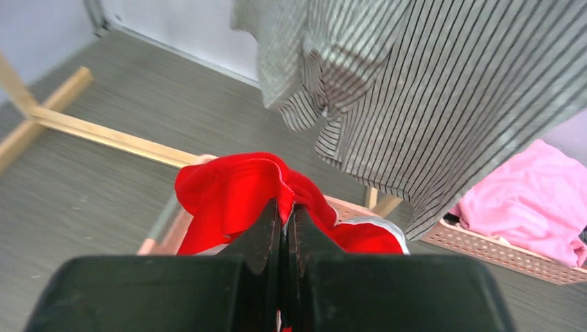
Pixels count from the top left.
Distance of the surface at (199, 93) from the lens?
24.5 in

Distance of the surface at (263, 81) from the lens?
13.5 in

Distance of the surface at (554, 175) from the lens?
19.6 in

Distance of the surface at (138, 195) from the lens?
18.9 in

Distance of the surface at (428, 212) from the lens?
9.7 in

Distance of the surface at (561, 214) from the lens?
19.1 in

